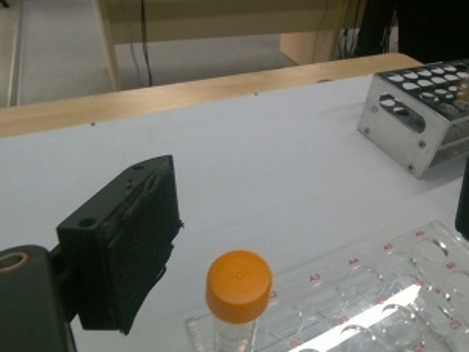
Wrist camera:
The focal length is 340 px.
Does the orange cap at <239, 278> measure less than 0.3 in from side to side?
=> No.
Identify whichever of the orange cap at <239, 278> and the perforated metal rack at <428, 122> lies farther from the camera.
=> perforated metal rack
